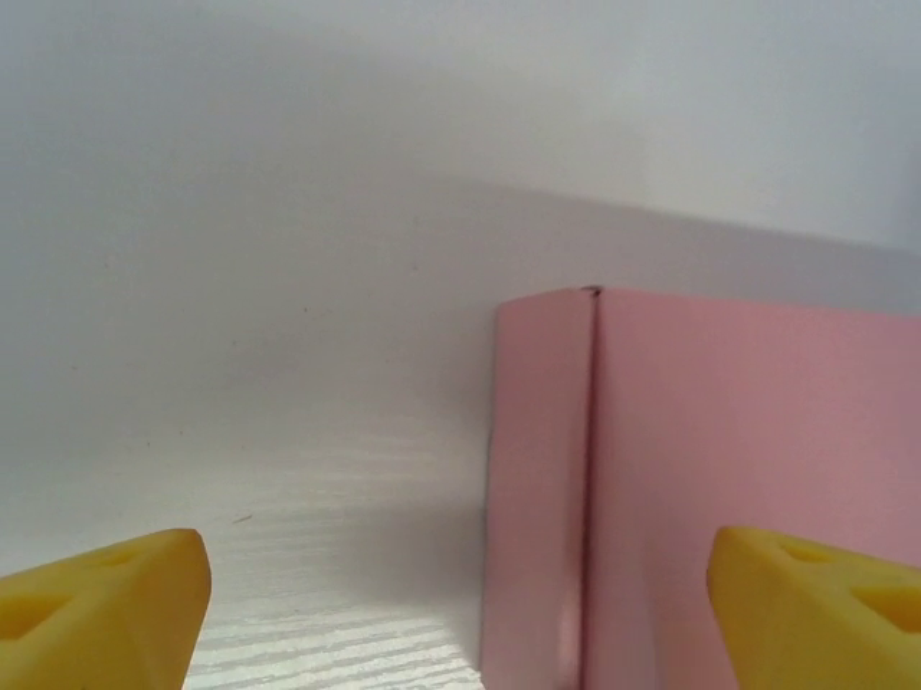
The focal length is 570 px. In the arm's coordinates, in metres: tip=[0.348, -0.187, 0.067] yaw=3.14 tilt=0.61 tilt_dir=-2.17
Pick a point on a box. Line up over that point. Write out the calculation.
Box: pixel (750, 475)
Spot straight below the gripper: (393, 491)
Offset right in the picture ≈ 0.060 m
Offset up in the picture ≈ 0.009 m
Picture right, in the arm's axes = (cos(yaw), sin(yaw)) = (cos(3.14), sin(3.14)) = (-1.000, 0.002)
Picture up, in the arm's axes = (-sin(yaw), cos(yaw)) = (-0.002, -1.000)
Move = offset right × picture right + offset up × picture up = 0.060 × (-1.000, 0.002) + 0.009 × (-0.002, -1.000) = (-0.060, -0.009) m
Goal = tip + move = (0.348, -0.187) + (-0.060, -0.009) = (0.288, -0.196) m
Length of the move = √((-0.060)² + (-0.009)²) = 0.061 m
Lined up before moving (within 0.02 m)? 0.061 ≥ 0.02, so no
